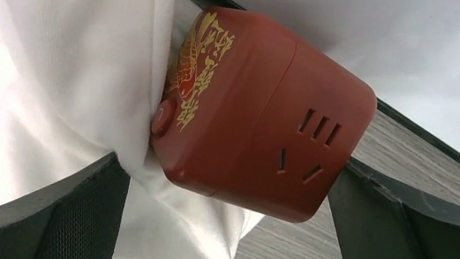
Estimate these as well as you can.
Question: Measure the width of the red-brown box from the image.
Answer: 7.4 cm

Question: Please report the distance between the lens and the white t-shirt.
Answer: 11.8 cm

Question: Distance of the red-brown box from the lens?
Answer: 10.7 cm

